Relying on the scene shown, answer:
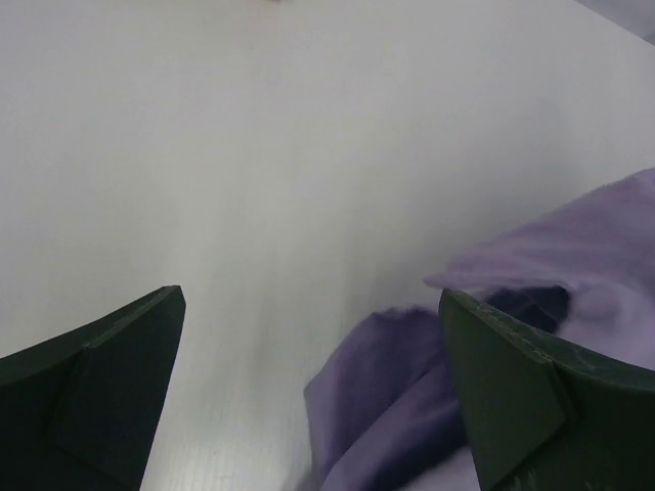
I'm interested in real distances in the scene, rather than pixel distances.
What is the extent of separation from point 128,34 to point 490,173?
1.131ft

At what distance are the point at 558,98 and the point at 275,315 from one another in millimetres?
435

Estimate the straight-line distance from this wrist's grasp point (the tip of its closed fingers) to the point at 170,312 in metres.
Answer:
0.045

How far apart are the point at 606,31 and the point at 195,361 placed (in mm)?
688

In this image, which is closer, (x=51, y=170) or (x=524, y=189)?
(x=51, y=170)

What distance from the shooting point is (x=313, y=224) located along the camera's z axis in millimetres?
348

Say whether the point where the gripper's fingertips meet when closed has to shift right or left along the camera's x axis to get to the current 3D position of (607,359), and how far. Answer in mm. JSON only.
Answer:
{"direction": "right", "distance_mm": 63}

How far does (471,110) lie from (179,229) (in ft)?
1.051

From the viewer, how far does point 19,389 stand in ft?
0.224

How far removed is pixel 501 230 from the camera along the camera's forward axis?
0.423 meters

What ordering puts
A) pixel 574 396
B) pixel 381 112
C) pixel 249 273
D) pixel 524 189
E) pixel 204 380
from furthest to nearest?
pixel 524 189 > pixel 381 112 > pixel 249 273 > pixel 204 380 > pixel 574 396

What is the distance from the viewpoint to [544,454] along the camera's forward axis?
0.275 feet

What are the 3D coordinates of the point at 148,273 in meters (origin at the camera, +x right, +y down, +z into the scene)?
(-0.118, 0.019, 0.289)

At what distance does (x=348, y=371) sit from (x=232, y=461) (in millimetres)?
98

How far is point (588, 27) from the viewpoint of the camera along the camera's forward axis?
1.973ft

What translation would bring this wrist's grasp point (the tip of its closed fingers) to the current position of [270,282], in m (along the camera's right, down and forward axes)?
(-0.035, 0.008, 0.171)

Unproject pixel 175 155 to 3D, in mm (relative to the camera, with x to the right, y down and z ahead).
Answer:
(-111, -65, 320)

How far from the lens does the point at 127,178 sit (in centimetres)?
30.2

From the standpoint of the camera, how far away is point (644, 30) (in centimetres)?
65.2

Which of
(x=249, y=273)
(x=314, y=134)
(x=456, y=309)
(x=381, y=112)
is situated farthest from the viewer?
(x=381, y=112)

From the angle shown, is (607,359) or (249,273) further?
(249,273)

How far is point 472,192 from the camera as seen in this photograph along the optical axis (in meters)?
0.423

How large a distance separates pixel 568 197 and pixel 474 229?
0.144m

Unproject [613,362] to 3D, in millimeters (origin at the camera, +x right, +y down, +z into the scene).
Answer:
(56, 23, 87)

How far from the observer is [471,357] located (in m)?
0.122

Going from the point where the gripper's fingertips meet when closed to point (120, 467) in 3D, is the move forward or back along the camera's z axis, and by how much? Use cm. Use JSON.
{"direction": "back", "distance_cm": 4.7}

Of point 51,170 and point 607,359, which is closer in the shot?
point 607,359
